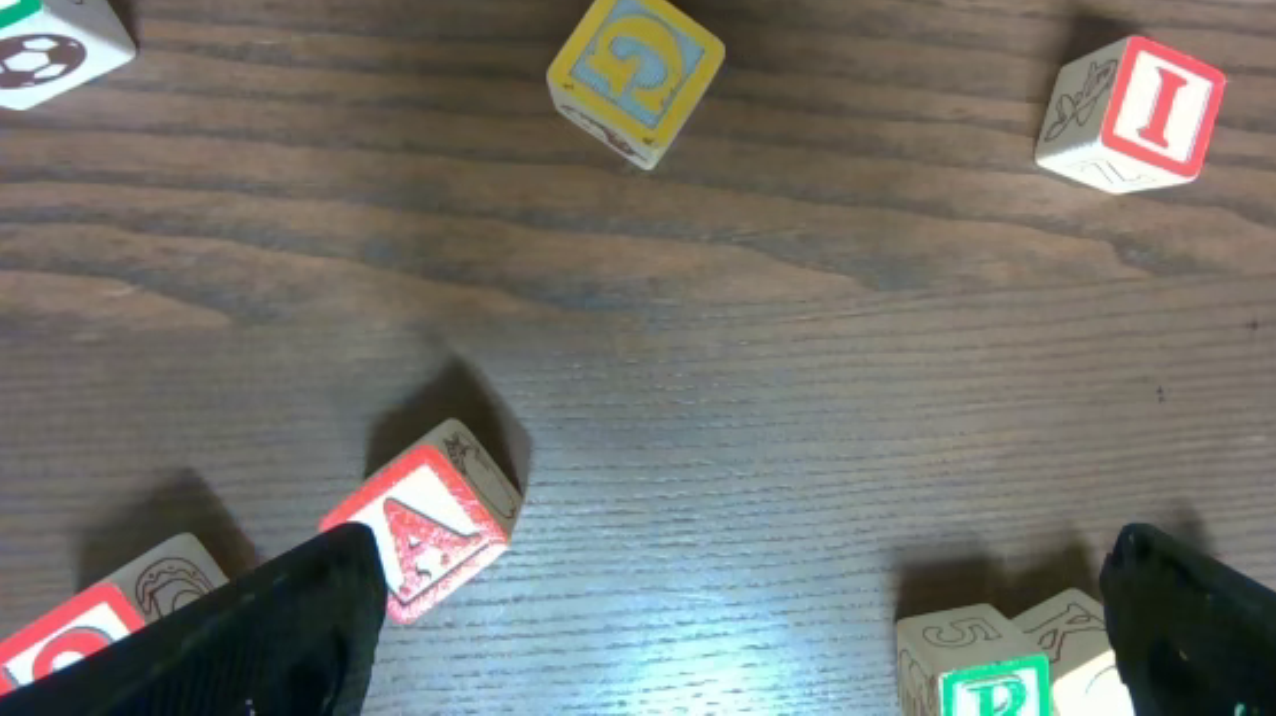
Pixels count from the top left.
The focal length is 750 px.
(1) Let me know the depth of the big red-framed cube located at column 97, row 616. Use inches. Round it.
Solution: 6
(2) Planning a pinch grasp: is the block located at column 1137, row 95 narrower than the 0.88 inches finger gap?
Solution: no
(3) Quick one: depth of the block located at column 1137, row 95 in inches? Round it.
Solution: 7
